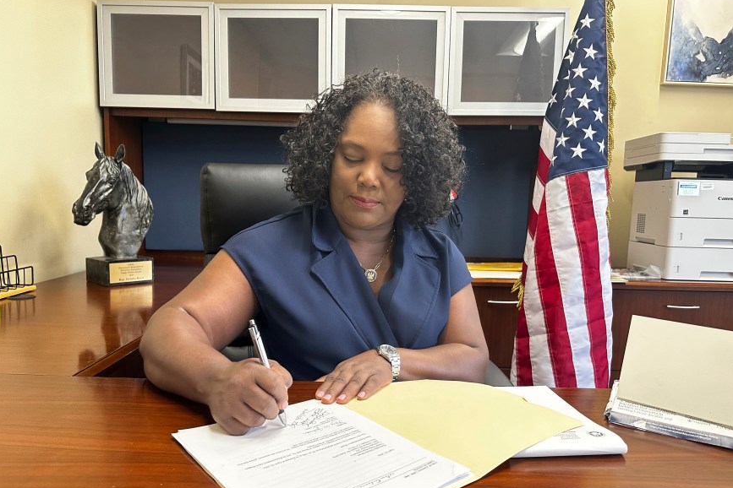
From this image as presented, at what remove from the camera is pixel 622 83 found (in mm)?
2612

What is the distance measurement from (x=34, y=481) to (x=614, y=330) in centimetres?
233

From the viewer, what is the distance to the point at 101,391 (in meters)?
0.73

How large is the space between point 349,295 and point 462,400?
413mm

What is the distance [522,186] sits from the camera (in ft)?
8.87

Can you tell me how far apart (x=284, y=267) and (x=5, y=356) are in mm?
604

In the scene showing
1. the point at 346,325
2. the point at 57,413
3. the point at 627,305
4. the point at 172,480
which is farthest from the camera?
the point at 627,305

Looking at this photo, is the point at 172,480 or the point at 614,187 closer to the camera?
the point at 172,480

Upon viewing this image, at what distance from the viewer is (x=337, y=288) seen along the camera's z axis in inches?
41.9

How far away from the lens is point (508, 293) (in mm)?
2257

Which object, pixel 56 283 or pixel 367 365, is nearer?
pixel 367 365

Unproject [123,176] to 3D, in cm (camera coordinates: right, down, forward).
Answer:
(-90, -25, 181)

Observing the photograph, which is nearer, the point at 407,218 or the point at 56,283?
the point at 407,218

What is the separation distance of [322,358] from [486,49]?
1.81 meters

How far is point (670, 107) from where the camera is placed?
263 centimetres

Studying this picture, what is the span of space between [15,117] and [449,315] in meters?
1.63

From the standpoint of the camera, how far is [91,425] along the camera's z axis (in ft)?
2.03

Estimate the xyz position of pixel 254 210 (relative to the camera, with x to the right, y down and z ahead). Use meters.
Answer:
(-0.34, -0.10, 1.47)

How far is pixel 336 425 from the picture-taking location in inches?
25.0

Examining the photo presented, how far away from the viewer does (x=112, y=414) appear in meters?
0.66

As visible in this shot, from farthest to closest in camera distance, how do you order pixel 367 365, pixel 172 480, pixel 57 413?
pixel 367 365, pixel 57 413, pixel 172 480

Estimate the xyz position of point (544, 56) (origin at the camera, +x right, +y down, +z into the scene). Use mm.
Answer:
(828, -877, 2275)

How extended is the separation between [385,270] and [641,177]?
1887mm
